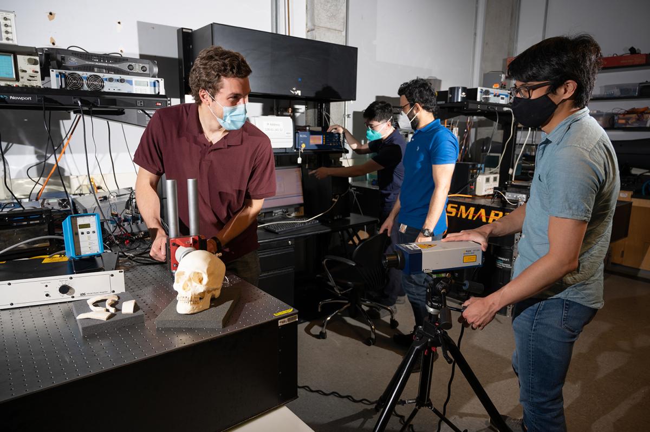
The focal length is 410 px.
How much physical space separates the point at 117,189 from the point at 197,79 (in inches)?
54.4

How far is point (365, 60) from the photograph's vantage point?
158 inches

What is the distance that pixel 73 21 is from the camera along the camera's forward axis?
7.82 feet

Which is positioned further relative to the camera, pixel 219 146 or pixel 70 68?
pixel 70 68

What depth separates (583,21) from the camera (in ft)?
15.3

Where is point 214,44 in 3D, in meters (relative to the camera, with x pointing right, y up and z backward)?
(-0.64, 1.00, -2.36)

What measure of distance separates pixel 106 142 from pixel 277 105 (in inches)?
50.9

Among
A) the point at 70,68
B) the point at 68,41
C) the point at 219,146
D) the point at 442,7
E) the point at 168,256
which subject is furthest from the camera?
the point at 442,7

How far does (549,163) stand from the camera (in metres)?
1.15

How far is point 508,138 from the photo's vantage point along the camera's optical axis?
12.5ft

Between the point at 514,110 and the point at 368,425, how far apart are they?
1.51 meters

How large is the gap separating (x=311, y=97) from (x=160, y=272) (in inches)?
76.1

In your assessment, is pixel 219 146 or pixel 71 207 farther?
pixel 71 207

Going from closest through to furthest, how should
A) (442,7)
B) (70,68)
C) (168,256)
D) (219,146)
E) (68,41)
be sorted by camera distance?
(168,256)
(219,146)
(70,68)
(68,41)
(442,7)

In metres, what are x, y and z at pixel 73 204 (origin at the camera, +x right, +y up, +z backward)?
(-1.27, 0.06, -2.06)

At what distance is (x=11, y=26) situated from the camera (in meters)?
1.85

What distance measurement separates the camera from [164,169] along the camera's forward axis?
1.63 meters

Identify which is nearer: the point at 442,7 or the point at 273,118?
the point at 273,118

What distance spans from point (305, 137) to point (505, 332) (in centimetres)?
199

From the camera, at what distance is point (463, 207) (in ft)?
10.9

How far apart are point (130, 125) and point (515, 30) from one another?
4.92 meters

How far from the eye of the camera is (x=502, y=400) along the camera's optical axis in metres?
2.11

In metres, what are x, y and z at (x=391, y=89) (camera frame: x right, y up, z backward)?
(0.71, 1.34, -4.29)
